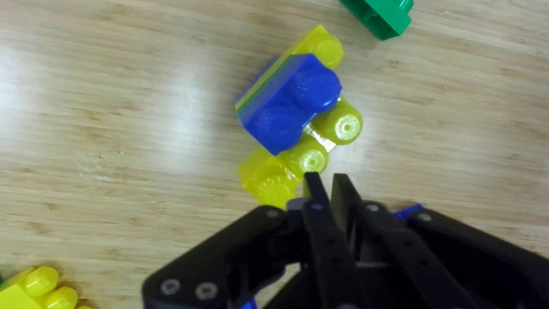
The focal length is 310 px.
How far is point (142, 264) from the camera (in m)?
0.356
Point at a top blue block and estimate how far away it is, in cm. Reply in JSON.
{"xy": [298, 95], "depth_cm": 18.6}
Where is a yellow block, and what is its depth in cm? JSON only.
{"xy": [317, 43], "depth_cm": 21.2}
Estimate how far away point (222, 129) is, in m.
0.325
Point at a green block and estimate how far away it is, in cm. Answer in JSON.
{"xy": [382, 14], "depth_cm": 28.1}
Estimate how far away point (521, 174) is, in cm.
39.8
